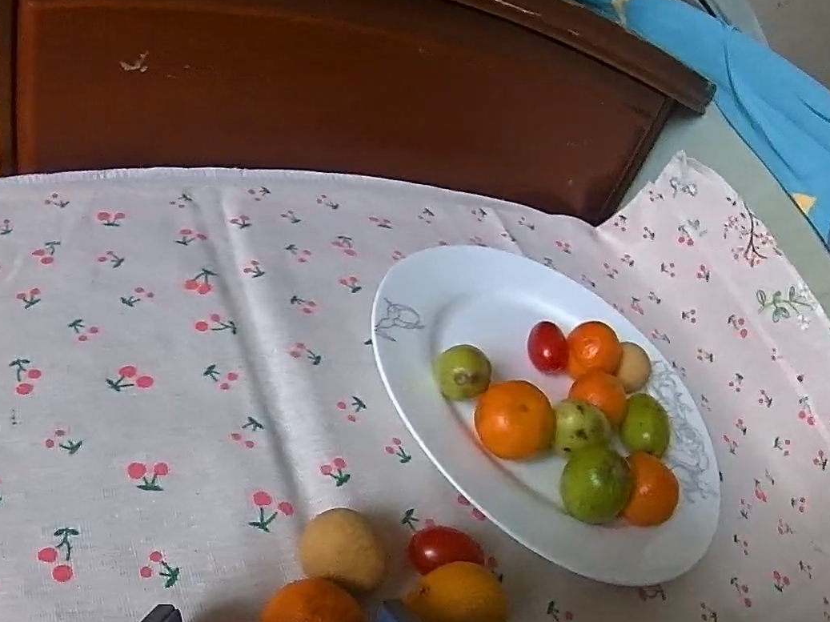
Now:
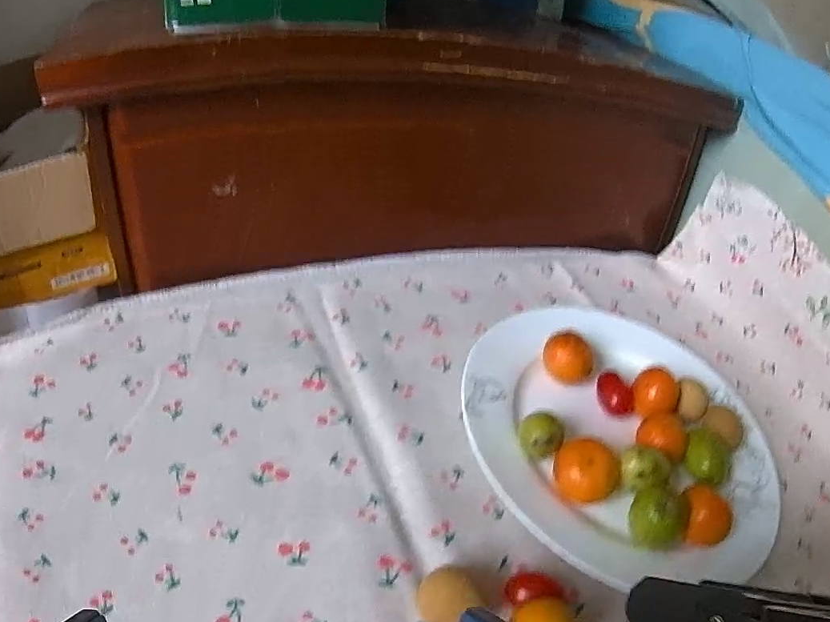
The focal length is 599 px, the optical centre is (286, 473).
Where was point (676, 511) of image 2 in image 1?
[622, 477]
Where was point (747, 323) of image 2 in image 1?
[688, 307]
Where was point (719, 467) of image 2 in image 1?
[661, 441]
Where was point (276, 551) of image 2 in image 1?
[126, 471]
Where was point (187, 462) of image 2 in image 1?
[34, 357]
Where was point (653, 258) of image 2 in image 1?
[592, 226]
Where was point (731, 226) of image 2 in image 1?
[684, 207]
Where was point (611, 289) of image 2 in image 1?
[546, 246]
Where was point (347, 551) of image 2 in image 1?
[215, 480]
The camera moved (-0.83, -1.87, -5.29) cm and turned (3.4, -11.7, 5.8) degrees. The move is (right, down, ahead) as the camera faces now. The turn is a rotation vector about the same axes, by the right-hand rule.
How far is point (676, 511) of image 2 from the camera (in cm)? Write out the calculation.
In image 1: (622, 477)
Lens distortion: too large to triangulate
Estimated depth ≈ 22.9 cm
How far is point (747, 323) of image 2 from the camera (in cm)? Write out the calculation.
In image 1: (688, 307)
Lens distortion: too large to triangulate
Estimated depth ≈ 34.8 cm
